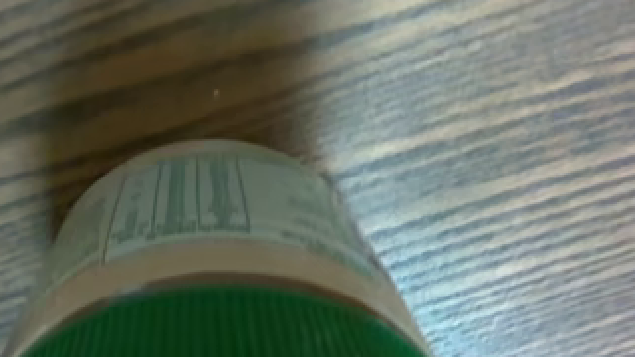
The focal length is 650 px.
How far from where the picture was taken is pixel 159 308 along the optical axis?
7.3 cm

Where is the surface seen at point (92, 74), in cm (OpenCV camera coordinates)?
(-4.4, -2.0, 12.1)

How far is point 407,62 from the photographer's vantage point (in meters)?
0.13

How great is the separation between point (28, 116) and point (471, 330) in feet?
0.36

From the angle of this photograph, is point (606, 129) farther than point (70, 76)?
Yes

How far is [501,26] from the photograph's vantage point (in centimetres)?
13.4

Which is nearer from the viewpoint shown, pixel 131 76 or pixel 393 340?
pixel 393 340

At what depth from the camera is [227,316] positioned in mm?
72

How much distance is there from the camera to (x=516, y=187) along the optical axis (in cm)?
14.8

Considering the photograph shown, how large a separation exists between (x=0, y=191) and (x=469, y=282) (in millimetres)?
105

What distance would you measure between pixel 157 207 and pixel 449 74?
0.225ft

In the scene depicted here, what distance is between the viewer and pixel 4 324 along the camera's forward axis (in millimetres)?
136

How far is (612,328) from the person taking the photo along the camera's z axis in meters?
0.17

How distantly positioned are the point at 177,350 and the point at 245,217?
30mm

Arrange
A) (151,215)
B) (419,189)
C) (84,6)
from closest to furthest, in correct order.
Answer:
(151,215) < (84,6) < (419,189)

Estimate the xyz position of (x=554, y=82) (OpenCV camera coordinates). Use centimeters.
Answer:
(4.9, -2.0, 14.1)

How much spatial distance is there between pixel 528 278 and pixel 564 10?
0.199ft

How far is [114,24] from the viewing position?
0.12 metres

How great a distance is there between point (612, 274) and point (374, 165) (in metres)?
0.07

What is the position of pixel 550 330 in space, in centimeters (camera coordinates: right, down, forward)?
(5.5, 3.6, 16.3)

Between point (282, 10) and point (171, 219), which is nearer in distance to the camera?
point (171, 219)

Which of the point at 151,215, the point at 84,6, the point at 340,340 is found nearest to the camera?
the point at 340,340

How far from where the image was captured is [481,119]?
0.14 m
